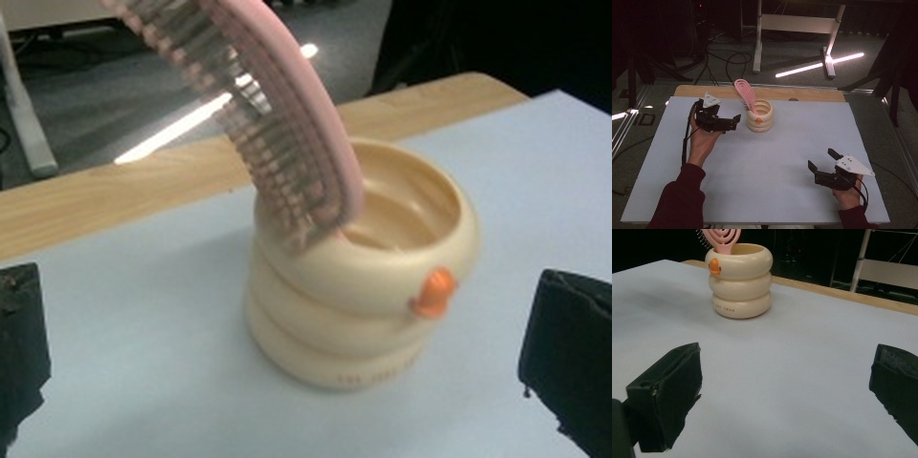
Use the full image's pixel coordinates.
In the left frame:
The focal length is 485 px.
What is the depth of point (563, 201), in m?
0.38
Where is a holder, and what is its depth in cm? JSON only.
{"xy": [363, 294], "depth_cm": 19.4}
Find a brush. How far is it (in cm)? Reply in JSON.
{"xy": [272, 105], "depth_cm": 14.6}
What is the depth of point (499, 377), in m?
0.27
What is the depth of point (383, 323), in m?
0.21
